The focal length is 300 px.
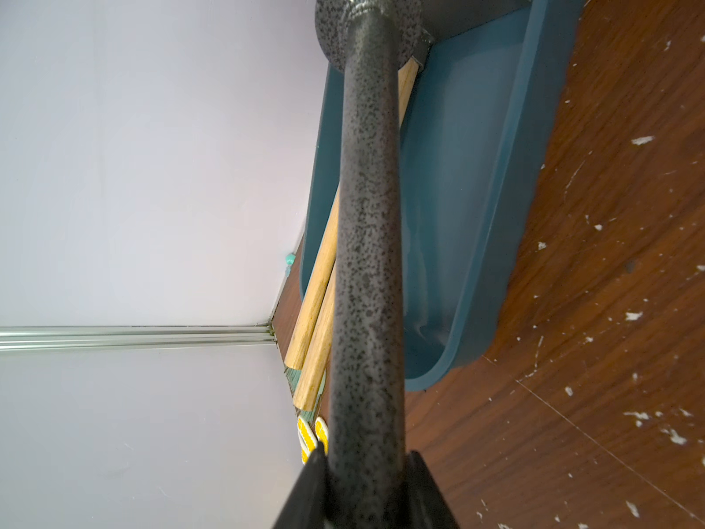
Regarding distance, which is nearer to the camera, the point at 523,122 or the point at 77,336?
the point at 523,122

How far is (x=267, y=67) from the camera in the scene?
42.0 centimetres

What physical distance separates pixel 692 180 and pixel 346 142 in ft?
0.576

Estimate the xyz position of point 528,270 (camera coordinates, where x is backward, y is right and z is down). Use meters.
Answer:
(-0.206, 0.124, 0.004)

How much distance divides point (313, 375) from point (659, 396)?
246 mm

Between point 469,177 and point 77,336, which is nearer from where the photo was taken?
point 469,177

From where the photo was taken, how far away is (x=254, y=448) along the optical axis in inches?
20.12

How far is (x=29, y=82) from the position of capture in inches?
13.70

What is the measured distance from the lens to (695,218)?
0.471 ft

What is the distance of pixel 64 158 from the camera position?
15.63 inches

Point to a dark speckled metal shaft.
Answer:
(368, 251)

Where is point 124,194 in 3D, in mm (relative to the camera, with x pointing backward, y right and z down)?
(-446, -327, -92)

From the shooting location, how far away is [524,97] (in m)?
0.153

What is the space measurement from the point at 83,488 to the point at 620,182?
0.652 m

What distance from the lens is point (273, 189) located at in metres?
0.528

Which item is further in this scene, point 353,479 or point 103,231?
point 103,231

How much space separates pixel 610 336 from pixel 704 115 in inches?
4.41

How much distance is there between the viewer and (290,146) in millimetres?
495
